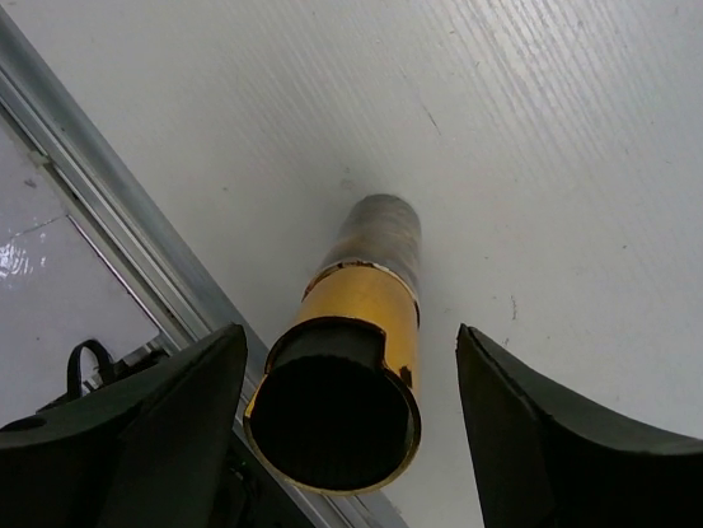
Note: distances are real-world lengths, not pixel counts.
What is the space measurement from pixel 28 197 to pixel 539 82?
288 mm

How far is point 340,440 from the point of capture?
4.89 inches

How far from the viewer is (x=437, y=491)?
332 millimetres

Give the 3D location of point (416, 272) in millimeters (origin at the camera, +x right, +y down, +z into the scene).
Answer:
(25, 4, 193)

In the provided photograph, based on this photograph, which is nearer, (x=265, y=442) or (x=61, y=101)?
(x=265, y=442)

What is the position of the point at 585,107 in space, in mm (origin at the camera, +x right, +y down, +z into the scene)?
(116, -77, 242)

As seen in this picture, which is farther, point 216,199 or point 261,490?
point 261,490

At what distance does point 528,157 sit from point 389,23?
95 millimetres

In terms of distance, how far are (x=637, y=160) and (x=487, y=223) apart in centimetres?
8.0

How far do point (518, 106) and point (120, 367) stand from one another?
0.28 m

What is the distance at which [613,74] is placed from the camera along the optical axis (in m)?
0.24

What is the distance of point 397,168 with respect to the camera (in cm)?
26.5

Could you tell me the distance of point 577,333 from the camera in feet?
0.92

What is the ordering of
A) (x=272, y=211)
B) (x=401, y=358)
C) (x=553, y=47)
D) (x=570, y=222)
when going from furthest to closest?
(x=272, y=211) > (x=570, y=222) > (x=553, y=47) > (x=401, y=358)

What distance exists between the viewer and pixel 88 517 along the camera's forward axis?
0.07 meters

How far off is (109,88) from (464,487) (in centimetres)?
32.5

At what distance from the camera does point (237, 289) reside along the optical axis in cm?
30.1

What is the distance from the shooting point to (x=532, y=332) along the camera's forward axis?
28.5 centimetres

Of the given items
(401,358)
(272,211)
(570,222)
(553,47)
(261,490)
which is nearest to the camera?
(401,358)

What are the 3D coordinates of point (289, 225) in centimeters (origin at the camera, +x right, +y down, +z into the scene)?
(-3.5, -2.1, 28.4)

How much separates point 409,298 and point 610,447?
10.2 cm

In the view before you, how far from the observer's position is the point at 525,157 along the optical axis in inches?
10.00

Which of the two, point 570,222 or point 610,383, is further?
point 610,383
